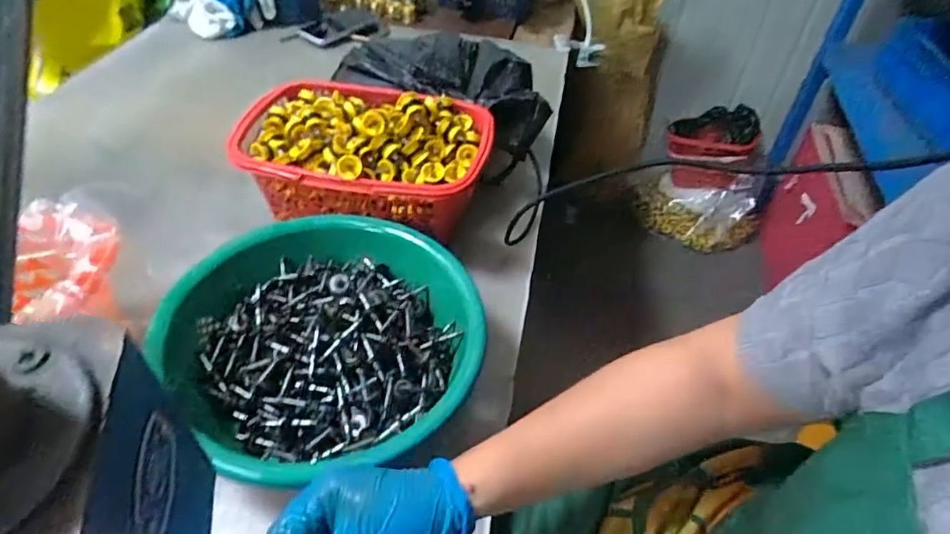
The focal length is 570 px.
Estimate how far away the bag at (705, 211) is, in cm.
154.8
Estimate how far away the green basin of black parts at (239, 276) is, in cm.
51.6
